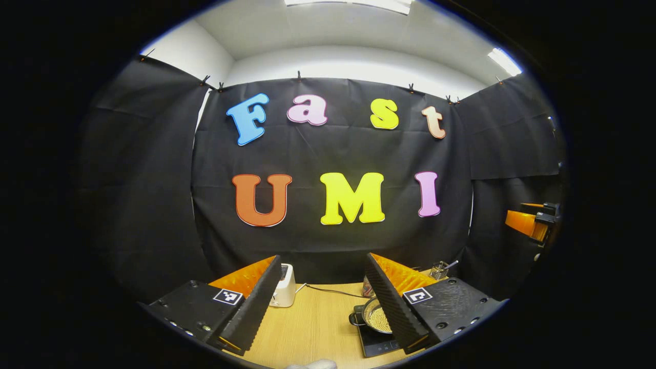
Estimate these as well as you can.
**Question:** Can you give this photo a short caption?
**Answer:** Colorful letters spell "Fast UMI" on a black curtain above a table.

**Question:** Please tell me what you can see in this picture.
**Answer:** Between two gripper fingers with orange parts, I see a wooden table with a white appliance and a dark pan holding something pale yellow, in front of black curtains decorated with colorful letters.

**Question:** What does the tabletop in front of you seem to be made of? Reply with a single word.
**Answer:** Wood

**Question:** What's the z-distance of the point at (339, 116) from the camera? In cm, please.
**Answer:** 80.3 cm

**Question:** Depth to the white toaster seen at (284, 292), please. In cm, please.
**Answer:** 45.3 cm

